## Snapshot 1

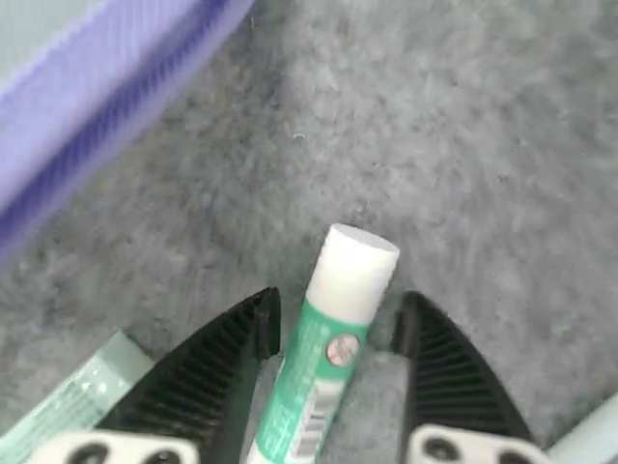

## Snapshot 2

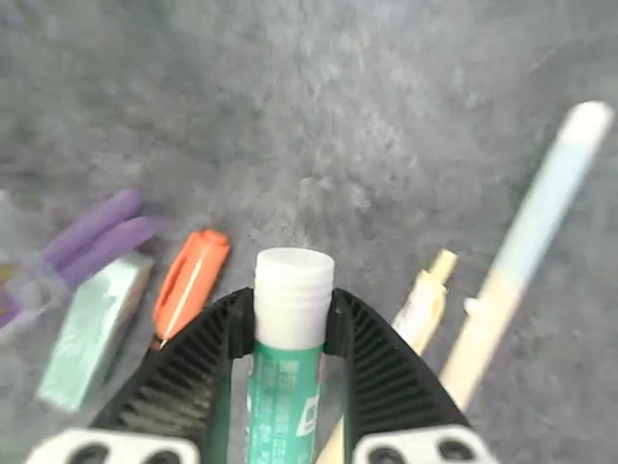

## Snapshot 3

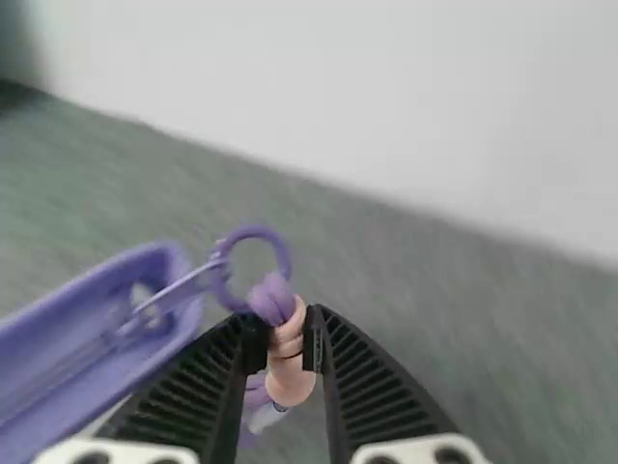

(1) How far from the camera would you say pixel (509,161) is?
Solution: 36.4 cm
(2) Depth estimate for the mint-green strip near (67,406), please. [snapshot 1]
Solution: 11.8 cm
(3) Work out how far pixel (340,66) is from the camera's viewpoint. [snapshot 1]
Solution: 11.7 cm
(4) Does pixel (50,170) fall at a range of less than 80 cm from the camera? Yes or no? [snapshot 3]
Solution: yes
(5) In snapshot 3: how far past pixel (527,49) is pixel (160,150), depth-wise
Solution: 10.3 cm
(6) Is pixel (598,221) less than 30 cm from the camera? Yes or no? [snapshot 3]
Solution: no
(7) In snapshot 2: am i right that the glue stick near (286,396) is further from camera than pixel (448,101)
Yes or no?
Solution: no
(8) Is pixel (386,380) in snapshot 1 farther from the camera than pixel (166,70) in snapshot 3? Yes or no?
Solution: no
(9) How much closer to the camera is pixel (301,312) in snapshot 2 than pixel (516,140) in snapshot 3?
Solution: 23.5 cm
